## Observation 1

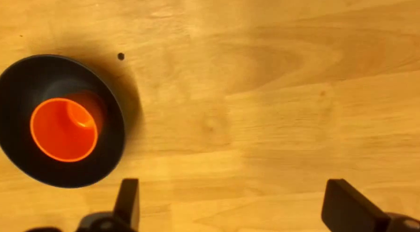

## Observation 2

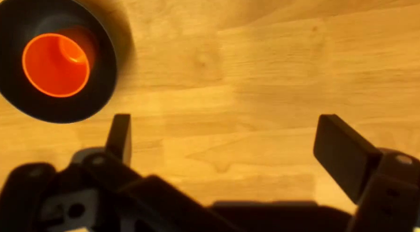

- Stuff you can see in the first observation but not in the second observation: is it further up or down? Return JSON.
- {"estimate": "up"}
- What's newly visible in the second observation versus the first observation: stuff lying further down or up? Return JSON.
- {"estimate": "down"}
